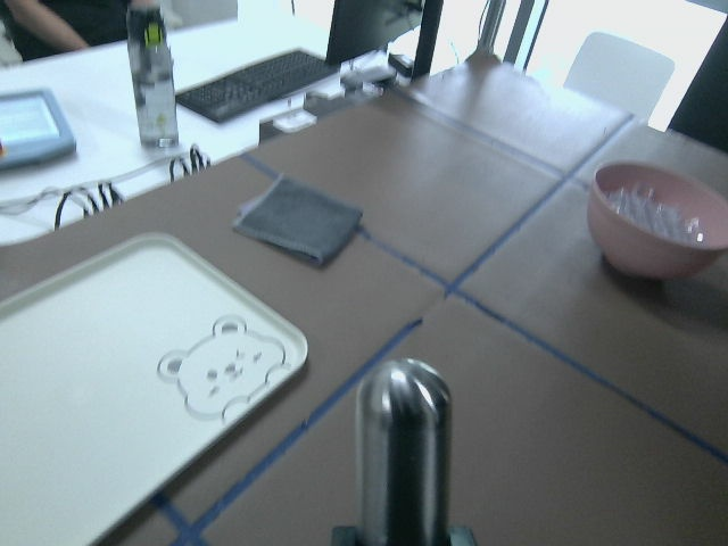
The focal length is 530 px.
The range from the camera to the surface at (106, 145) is 965 millimeters.
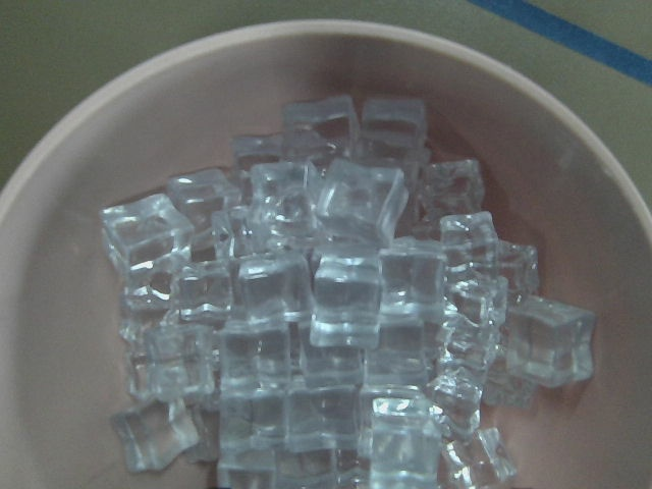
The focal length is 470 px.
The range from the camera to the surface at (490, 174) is 166 millimeters.
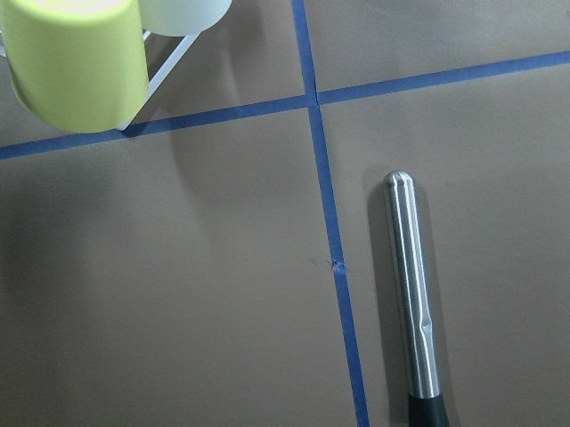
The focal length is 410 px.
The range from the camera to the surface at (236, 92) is 330 millimeters.
